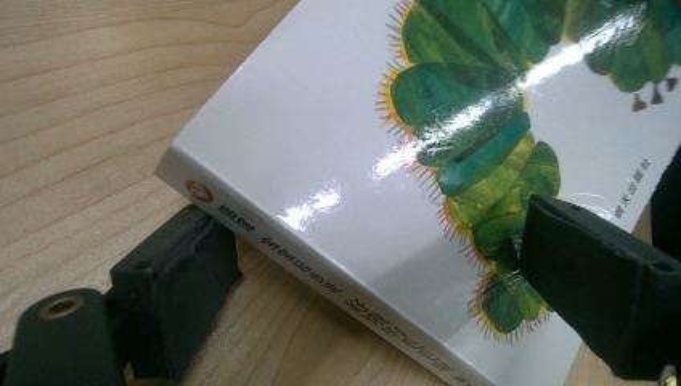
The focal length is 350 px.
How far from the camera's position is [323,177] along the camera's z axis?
0.076 m

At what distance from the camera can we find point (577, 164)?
103 millimetres

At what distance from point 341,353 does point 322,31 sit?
0.291 feet

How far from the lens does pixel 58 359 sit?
0.045 meters

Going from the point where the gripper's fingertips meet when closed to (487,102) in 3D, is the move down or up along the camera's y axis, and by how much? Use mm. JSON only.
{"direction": "up", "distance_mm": 32}

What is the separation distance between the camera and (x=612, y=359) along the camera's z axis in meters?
0.066

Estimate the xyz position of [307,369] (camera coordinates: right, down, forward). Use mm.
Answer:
(-10, 50, 98)

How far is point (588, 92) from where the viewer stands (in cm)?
10.6

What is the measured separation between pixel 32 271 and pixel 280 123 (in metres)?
0.069

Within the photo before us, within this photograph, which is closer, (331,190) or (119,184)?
(331,190)

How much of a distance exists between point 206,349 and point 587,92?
13.2 cm

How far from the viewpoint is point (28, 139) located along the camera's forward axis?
9.5cm

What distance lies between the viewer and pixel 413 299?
8.0 cm

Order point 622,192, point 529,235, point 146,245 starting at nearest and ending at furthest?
1. point 146,245
2. point 529,235
3. point 622,192

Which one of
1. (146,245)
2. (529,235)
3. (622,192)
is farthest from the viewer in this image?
(622,192)

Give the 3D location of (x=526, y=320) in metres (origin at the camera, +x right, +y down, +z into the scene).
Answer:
(0.050, 0.034, 0.093)

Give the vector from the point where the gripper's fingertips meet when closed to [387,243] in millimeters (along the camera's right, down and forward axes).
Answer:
(1, 4, -35)

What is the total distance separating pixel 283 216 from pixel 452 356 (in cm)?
5.3

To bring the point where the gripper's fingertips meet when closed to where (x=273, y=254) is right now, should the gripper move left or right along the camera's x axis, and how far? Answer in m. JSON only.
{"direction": "left", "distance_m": 0.025}

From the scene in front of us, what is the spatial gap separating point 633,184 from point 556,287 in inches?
2.44

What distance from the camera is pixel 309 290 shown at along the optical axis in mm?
110

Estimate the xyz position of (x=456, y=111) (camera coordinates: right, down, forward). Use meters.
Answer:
(0.030, -0.021, 0.089)

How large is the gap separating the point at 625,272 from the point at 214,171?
7.9cm

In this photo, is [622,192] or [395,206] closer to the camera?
[395,206]

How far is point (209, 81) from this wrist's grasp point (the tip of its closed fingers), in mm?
81

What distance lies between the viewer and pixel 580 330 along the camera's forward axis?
0.244 feet
